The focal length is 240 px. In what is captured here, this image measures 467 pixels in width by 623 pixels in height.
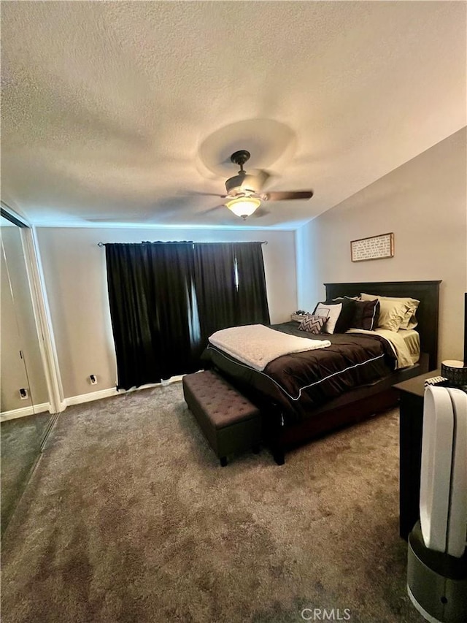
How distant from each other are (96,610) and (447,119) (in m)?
4.06

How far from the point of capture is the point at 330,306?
10.5ft

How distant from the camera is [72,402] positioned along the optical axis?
338cm

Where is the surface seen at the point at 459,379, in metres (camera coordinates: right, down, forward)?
(1.04, 0.31, 1.11)

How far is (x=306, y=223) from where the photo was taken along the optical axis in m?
4.35

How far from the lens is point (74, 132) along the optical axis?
158 cm

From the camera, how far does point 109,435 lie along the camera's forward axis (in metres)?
2.57

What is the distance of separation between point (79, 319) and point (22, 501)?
214 cm

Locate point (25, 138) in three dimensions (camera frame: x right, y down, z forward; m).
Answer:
(-1.35, -1.12, 1.57)

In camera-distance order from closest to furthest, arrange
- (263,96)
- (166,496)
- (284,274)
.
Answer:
1. (263,96)
2. (166,496)
3. (284,274)

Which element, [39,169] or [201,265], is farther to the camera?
[201,265]

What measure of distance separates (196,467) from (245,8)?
2.80m

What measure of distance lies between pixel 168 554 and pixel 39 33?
8.56 ft

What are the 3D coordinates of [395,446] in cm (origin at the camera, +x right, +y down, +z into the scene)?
(138, 115, 206)

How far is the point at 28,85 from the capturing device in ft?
4.04

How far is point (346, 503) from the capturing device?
159 cm

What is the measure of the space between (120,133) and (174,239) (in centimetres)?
218

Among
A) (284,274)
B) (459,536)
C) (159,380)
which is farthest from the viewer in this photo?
(284,274)

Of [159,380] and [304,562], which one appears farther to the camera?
[159,380]

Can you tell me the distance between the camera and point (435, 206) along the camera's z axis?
8.41ft

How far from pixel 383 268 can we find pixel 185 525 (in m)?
3.40

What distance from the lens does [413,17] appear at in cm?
120
